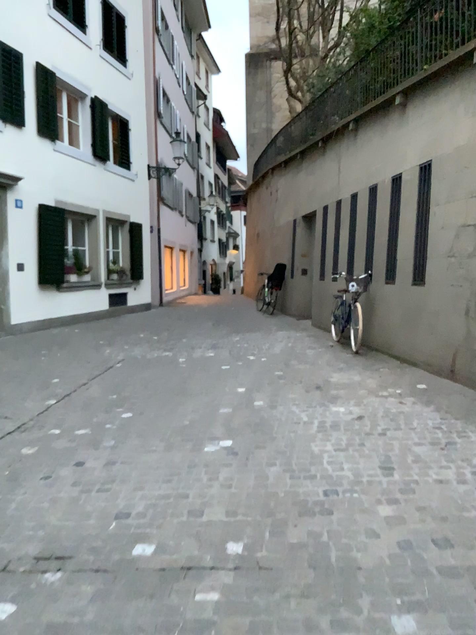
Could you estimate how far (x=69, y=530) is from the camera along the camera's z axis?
9.09 feet

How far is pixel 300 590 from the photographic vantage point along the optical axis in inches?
85.5

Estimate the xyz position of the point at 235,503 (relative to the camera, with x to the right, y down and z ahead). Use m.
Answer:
(-0.01, 1.08, 3.00)

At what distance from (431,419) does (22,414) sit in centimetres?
366

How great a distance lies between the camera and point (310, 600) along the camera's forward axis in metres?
2.11

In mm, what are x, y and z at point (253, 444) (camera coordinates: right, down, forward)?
(120, 1005, 4020)

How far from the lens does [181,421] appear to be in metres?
4.67

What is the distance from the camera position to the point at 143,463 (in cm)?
368

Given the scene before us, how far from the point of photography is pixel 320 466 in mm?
3498

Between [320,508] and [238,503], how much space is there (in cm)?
46

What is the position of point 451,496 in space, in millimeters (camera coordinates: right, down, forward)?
(1199, 1038, 2986)

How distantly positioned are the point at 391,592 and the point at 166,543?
106cm

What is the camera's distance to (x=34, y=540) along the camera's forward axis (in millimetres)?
2693

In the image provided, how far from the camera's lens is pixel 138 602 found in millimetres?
2125

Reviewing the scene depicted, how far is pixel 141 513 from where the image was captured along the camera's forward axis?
293cm
